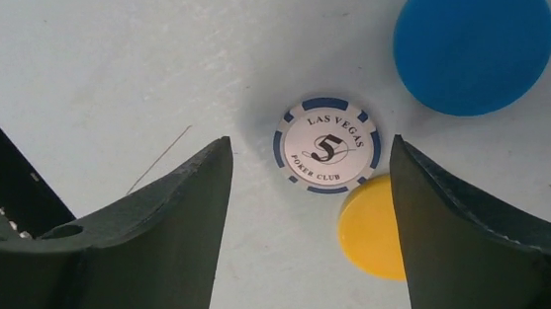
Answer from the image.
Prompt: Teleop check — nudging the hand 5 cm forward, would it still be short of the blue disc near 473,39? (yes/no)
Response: no

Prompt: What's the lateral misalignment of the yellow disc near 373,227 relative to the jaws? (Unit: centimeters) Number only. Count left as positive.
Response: -2.5

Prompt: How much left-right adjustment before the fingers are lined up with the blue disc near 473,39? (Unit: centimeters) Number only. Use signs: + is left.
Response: -5.3

